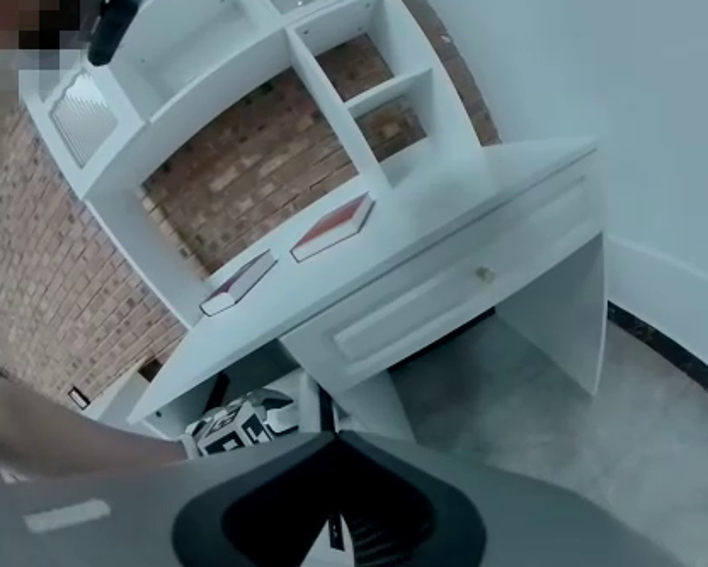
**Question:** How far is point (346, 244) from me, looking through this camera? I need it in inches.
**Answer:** Roughly 19.3in.

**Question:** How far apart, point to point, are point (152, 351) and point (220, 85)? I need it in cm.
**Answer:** Roughly 114.9cm.

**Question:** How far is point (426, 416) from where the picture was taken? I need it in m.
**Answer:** Roughly 0.899m.

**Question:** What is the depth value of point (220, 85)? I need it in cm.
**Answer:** Roughly 54.7cm.

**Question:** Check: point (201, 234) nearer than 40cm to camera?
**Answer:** No.

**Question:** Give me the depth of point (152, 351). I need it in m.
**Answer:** Roughly 1.002m.

